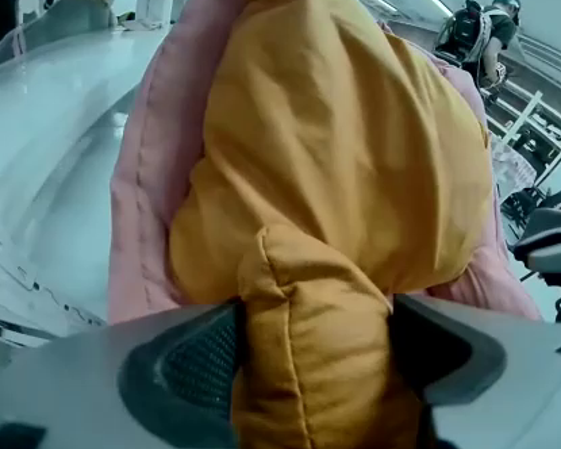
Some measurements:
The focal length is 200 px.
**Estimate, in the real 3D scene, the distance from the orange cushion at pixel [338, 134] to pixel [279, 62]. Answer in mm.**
63

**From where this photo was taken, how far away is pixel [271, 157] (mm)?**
115

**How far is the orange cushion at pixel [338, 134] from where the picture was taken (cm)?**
12.1

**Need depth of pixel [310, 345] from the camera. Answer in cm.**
6.6

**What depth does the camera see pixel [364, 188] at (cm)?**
15.4

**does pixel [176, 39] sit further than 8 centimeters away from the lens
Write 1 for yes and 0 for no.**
1

